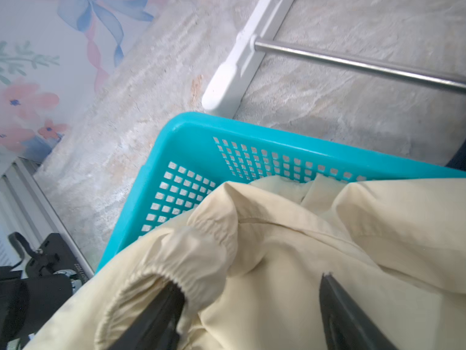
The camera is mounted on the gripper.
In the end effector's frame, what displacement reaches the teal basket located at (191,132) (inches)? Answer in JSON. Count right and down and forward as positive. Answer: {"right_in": -2.7, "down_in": -1.0, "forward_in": 5.5}
